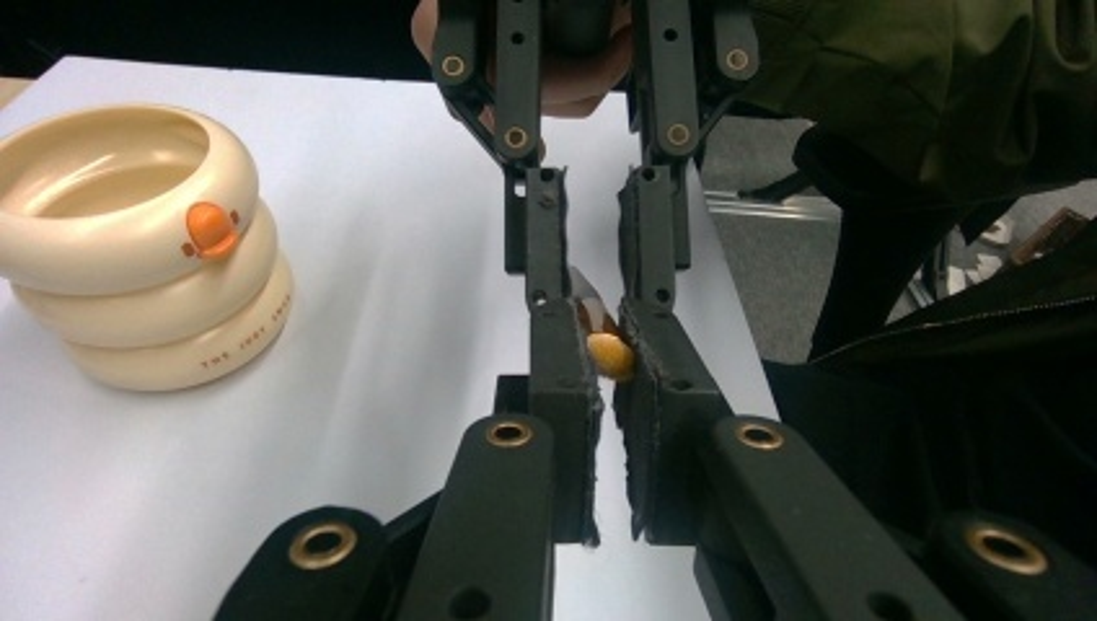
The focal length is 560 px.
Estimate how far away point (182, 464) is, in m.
0.243
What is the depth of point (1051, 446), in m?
0.300
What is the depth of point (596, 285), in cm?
33.7
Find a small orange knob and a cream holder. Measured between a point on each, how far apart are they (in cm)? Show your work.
Small orange knob: at (210, 226), depth ≈ 21.4 cm
Cream holder: at (146, 267), depth ≈ 20.8 cm
Gap across the image ≈ 2.6 cm
Depth gap = 21.4 - 20.8 = 0.6 cm
Total distance = sqrt(gap across the image^2 + depth gap^2) = sqrt(2.6^2 + 0.6^2) = 2.7 cm
